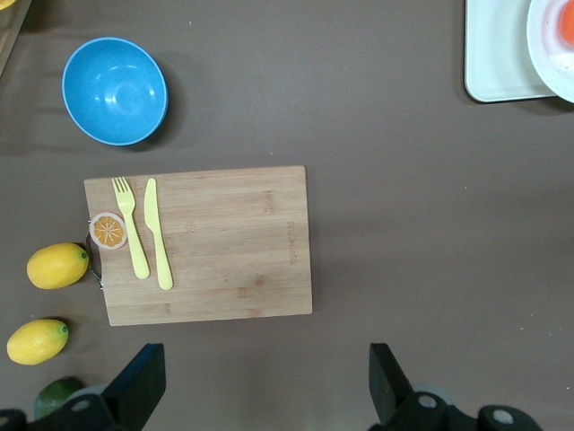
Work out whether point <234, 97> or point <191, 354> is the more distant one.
point <191, 354>
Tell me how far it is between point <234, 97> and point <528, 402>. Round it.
approximately 73 cm
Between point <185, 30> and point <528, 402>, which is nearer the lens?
point <185, 30>
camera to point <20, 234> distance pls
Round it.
approximately 54 cm
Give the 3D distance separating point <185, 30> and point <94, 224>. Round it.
approximately 32 cm
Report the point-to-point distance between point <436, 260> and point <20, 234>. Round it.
approximately 67 cm
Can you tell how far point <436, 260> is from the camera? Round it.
approximately 57 cm
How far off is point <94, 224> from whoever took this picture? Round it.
approximately 52 cm
